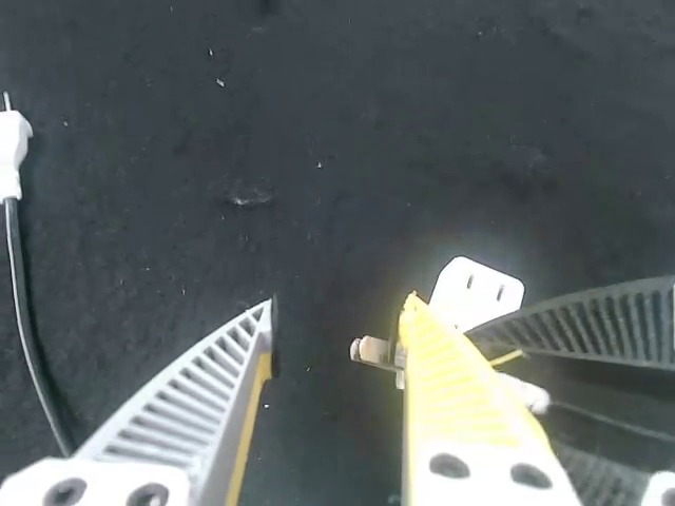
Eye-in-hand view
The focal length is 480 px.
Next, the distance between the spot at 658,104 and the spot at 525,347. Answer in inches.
7.7 inches.
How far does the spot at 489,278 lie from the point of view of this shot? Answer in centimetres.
18.0 centimetres.
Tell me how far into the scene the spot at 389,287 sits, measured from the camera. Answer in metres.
0.197 metres.
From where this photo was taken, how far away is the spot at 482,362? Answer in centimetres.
9.5 centimetres.
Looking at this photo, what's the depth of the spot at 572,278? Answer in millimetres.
203 millimetres.
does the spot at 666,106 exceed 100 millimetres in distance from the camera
Yes.
